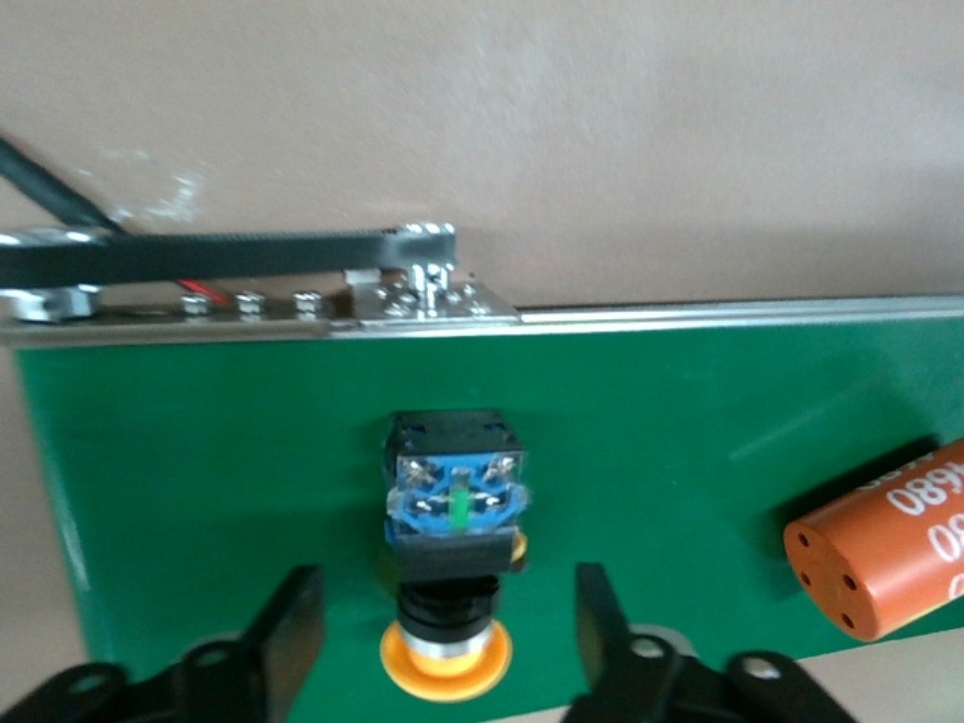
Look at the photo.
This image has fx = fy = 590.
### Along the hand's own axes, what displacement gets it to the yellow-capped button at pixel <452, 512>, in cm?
It's 0.1 cm right, 2.4 cm up and 0.5 cm back.

